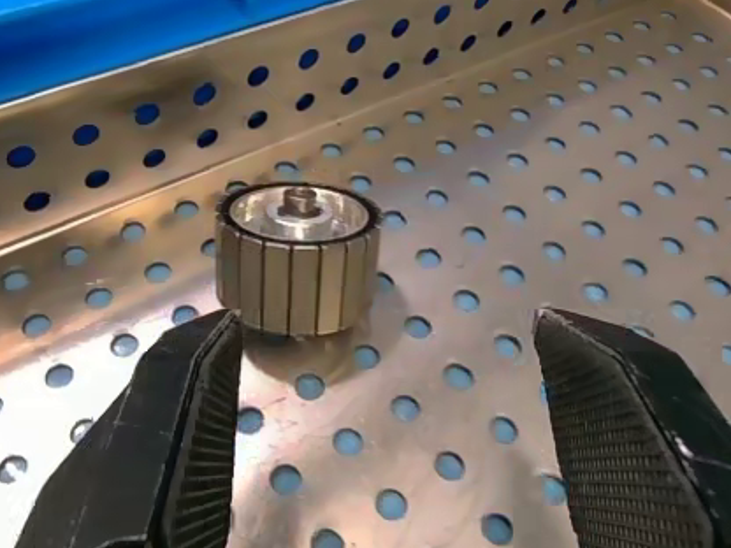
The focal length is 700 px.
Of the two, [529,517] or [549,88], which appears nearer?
[529,517]

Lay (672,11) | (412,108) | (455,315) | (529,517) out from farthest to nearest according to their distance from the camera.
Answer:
1. (672,11)
2. (412,108)
3. (455,315)
4. (529,517)

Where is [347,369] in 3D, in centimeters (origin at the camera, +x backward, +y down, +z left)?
(-15.3, 2.1, 0.4)

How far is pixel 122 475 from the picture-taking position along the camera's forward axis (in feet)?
0.213

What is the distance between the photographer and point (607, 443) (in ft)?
0.272

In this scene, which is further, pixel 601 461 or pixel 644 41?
pixel 644 41

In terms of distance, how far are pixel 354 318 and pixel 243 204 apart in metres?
0.033

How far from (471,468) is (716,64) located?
17.8 cm

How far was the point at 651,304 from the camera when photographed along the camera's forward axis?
17.7 centimetres

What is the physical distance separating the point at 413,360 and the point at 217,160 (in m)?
0.076

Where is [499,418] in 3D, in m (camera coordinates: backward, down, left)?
(-0.151, 0.031, -0.028)

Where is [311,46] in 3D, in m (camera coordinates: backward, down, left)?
(-0.176, -0.059, 0.014)

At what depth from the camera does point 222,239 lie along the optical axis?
0.138m

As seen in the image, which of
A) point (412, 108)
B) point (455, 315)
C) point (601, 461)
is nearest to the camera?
point (601, 461)

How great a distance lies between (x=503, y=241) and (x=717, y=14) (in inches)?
6.05

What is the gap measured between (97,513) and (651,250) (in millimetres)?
163

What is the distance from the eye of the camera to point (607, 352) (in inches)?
3.33

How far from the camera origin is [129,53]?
0.148 m

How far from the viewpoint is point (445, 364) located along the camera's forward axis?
0.157 meters

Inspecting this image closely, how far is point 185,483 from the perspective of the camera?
2.62 inches

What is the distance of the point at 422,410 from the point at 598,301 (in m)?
0.057

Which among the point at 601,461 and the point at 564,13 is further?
the point at 564,13

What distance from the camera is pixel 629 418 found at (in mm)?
77
